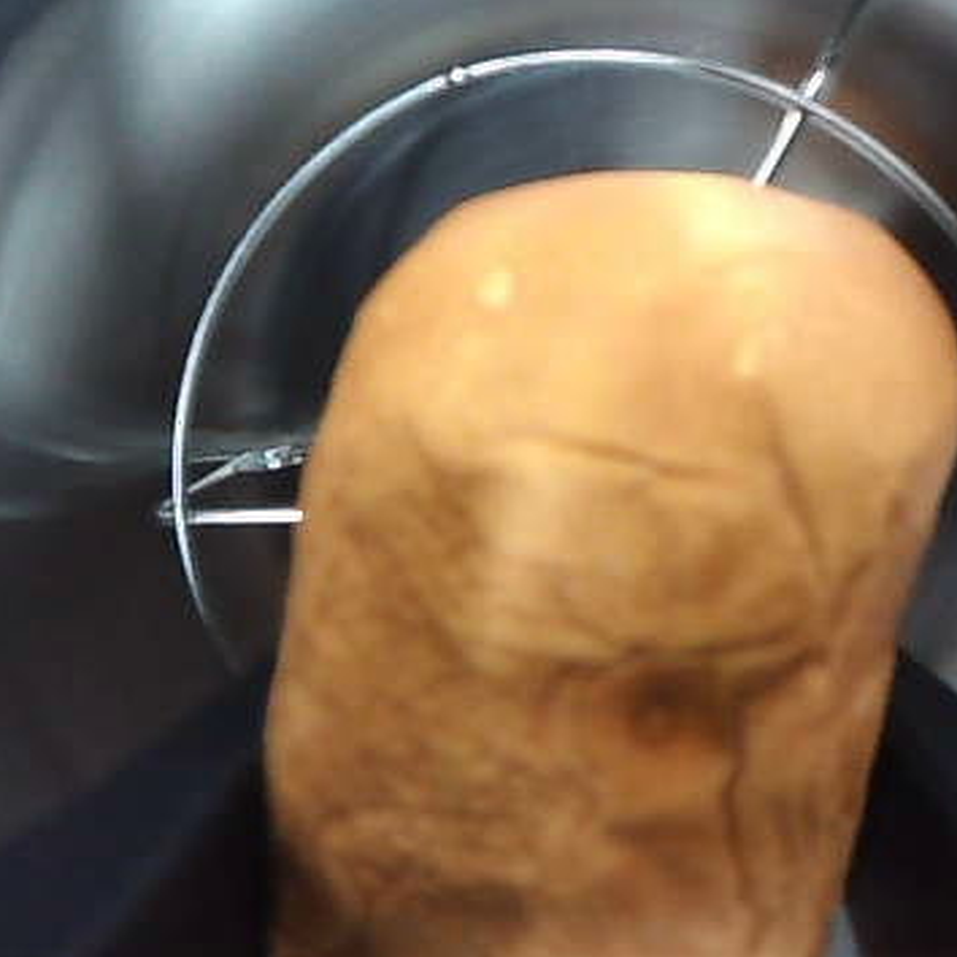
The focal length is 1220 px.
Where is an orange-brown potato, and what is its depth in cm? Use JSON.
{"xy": [606, 601], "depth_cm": 7.8}
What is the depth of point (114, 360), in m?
0.146
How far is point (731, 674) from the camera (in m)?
0.079
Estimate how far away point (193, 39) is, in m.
0.133
